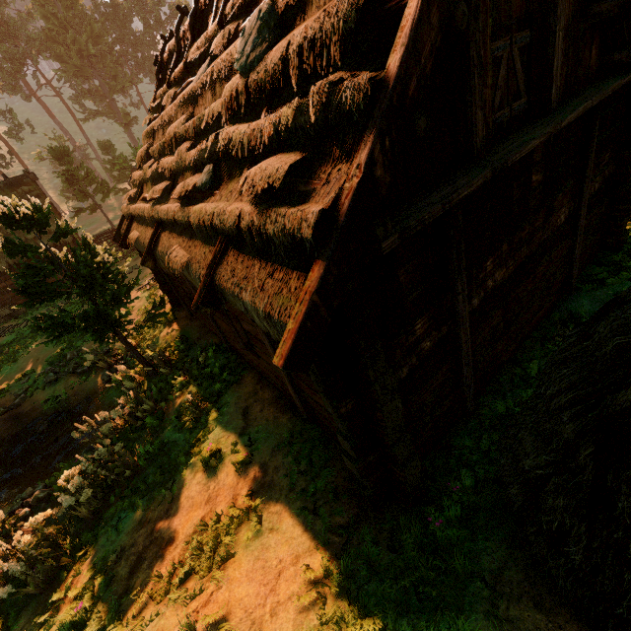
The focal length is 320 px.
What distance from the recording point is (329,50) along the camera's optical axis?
290cm

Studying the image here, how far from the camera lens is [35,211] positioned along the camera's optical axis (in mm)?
8289

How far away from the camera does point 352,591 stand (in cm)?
364

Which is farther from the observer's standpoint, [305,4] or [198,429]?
[198,429]

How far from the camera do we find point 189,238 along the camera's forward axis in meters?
5.41

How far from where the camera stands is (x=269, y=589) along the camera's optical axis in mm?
3963

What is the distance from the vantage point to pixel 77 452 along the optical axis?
1002cm

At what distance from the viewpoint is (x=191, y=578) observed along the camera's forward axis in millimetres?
4445

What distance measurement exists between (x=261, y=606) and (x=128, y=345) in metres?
8.63

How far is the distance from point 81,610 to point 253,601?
10.2 feet

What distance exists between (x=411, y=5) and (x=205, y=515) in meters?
6.94

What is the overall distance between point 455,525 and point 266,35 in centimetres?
641

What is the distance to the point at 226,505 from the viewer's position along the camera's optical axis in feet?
17.5

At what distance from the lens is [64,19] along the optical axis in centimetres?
4225

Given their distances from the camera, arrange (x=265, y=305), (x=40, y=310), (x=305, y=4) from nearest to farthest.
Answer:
(x=265, y=305), (x=305, y=4), (x=40, y=310)

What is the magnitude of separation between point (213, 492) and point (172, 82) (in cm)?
1029

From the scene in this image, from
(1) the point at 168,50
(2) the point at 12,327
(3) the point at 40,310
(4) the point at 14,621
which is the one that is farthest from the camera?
(3) the point at 40,310

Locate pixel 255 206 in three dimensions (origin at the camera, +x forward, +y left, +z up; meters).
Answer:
(3.37, 0.64, 1.16)

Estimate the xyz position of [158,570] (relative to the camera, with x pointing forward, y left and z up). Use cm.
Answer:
(487, 243, -393)

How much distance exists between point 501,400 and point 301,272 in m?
4.54

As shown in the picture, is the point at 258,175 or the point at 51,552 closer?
the point at 258,175

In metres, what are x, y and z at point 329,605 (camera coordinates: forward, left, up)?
(3.58, -0.16, -3.29)

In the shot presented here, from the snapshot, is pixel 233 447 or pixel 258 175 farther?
pixel 233 447
